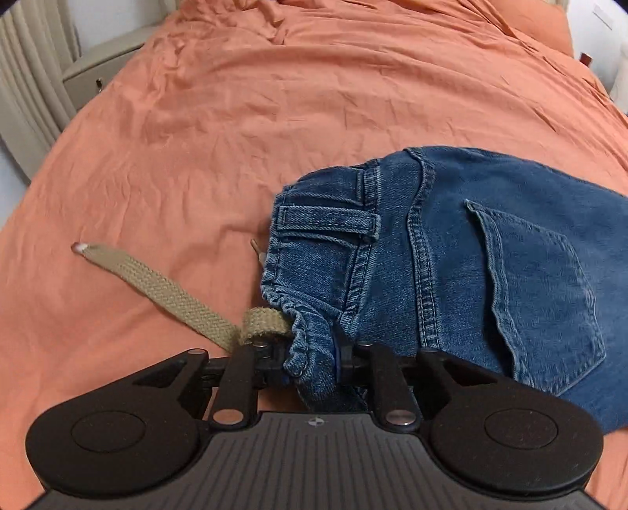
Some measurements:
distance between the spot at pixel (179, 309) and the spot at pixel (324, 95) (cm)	23
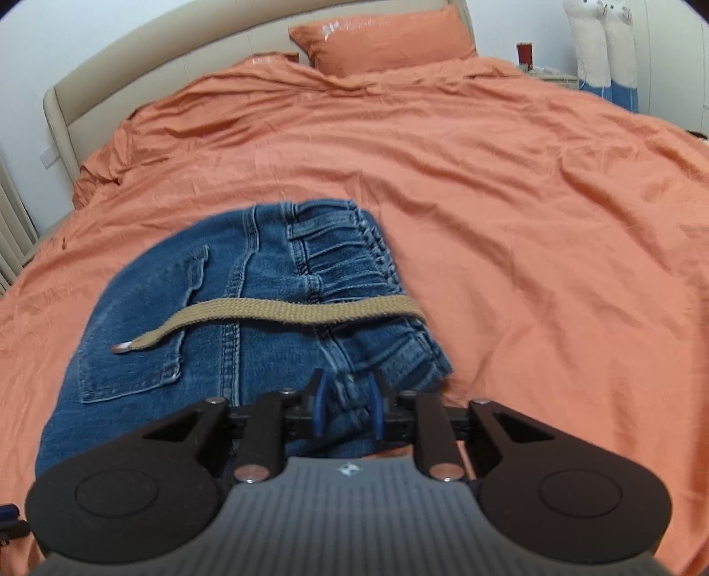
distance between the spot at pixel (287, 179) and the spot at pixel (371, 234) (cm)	25
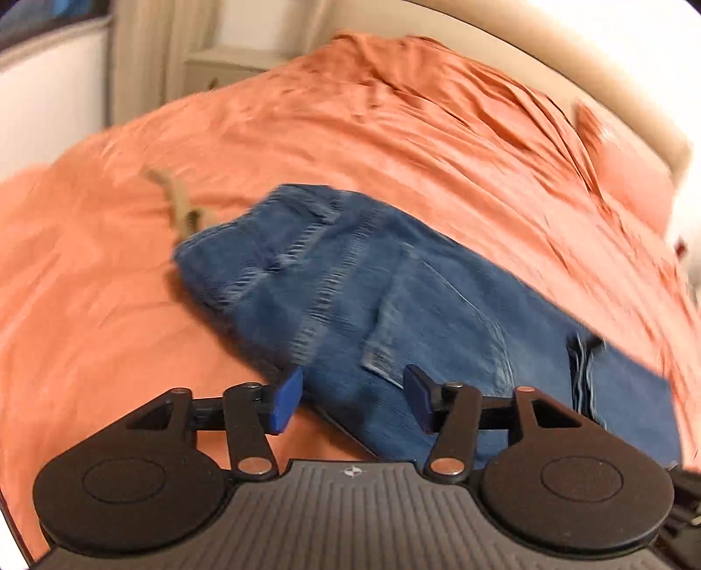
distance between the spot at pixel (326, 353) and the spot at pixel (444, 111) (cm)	78
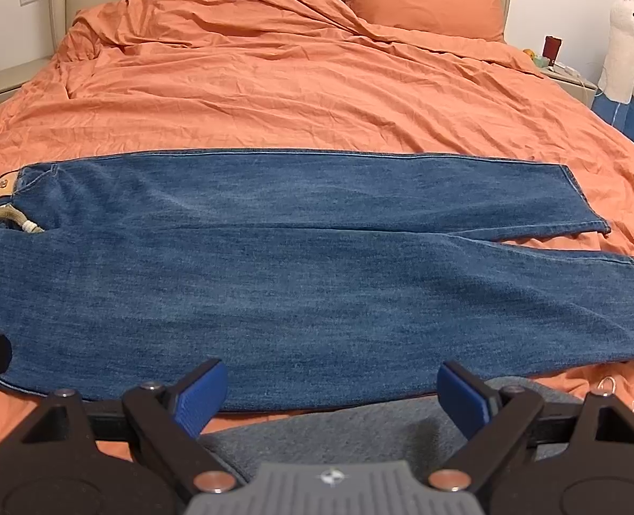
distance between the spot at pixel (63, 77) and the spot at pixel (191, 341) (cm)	95
